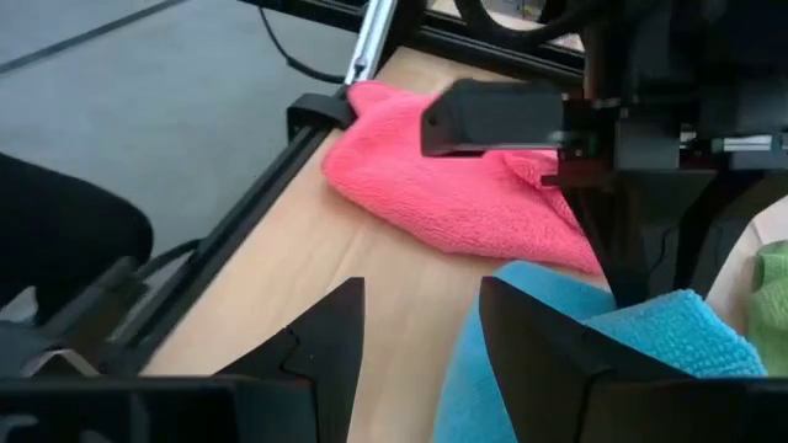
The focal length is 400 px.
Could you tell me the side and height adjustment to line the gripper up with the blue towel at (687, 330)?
7.1 centimeters to the right / 1.0 centimeters down.
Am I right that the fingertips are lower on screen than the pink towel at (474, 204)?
Yes.
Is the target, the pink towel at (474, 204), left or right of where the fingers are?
Right.
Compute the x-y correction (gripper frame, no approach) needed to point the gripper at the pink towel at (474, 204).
4.2 centimeters to the right / 2.3 centimeters down.
